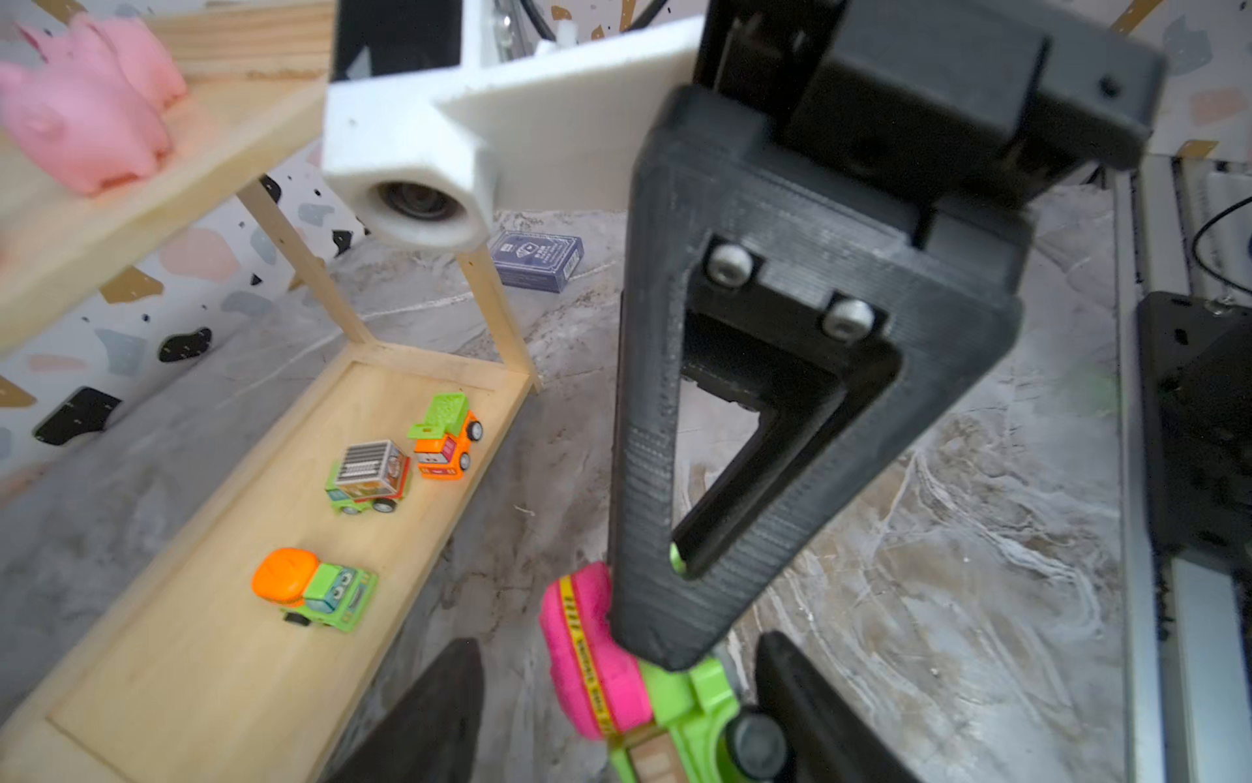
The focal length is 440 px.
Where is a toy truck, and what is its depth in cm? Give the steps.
Pixel: (450, 428)
Edges: (423, 419), (469, 454)
Span in the image = sqrt((469 - 423)^2 + (454 - 419)^2) = 58 px
Physical span ≈ 3.6 cm
Distance from the camera = focal length * physical span / span in the image = 440 * 3.6 / 58 = 27.3 cm
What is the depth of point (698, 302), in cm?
7.8
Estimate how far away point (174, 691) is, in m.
0.234
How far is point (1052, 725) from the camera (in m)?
0.196
